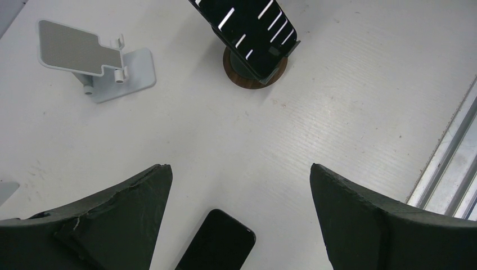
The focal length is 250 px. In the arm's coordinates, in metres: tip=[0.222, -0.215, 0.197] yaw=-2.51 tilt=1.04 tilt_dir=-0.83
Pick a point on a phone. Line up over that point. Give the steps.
Phone: pixel (219, 248)
Spot straight below the gripper: (265, 171)
Offset right in the picture ≈ -0.058 m
Offset up in the picture ≈ -0.099 m
Picture right, in the arm's axes = (cos(yaw), sin(yaw)) = (cos(-2.51), sin(-2.51)) = (-0.807, -0.590)
Picture up, in the arm's axes = (-sin(yaw), cos(yaw)) = (0.590, -0.807)
Move = offset right × picture right + offset up × picture up = -0.058 × (-0.807, -0.590) + (-0.099) × (0.590, -0.807) = (-0.012, 0.114) m
Target = tip + move = (0.222, -0.215) + (-0.012, 0.114) = (0.210, -0.101) m
Distance to move = √((-0.012)² + 0.114²) = 0.115 m
Lined up before moving (within 0.02 m)? 0.115 ≥ 0.02, so no
